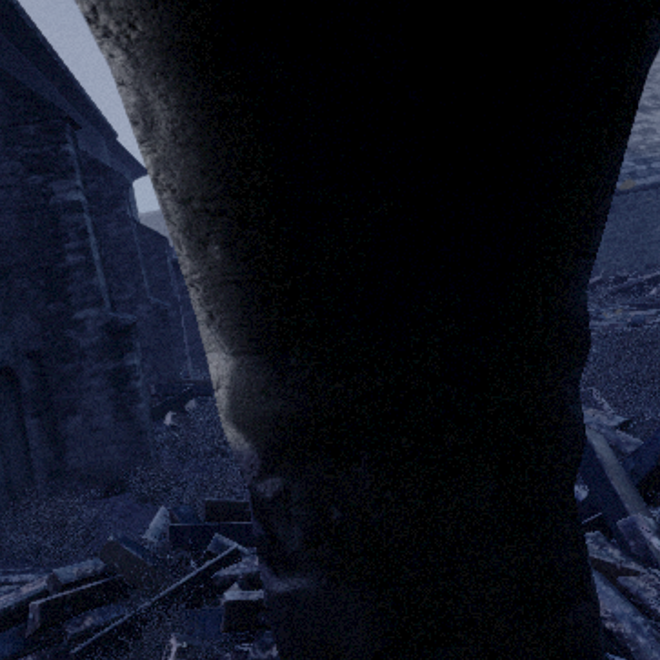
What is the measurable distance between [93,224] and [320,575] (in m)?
7.30

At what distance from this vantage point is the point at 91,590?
4.49m

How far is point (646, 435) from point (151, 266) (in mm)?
12909

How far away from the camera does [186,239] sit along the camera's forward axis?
1.06 m

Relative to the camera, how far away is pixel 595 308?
14.0 m

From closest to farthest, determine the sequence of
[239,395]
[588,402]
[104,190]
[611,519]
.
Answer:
[239,395], [611,519], [588,402], [104,190]

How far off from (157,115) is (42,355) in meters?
7.52

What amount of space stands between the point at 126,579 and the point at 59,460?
3619 mm

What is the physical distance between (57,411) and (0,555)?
176 cm

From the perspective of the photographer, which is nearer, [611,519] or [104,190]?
[611,519]

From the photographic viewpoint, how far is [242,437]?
148 centimetres

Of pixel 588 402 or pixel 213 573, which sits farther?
pixel 588 402

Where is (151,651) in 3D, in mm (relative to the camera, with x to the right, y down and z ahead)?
(-1115, 1928, 3853)

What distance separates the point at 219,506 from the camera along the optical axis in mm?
5399

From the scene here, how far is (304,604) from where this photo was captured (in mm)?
1597

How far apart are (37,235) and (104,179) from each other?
4469 mm

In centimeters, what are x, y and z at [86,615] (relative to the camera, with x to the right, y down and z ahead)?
(-174, 196, 435)

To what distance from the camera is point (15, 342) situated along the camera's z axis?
24.3ft

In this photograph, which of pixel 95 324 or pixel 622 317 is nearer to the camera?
pixel 95 324

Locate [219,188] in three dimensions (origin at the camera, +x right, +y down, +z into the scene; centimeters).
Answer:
(-19, -25, 97)

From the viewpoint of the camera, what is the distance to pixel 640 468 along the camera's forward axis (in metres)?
4.83

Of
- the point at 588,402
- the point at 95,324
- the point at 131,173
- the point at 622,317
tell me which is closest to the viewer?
the point at 588,402

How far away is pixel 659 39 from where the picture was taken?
92cm
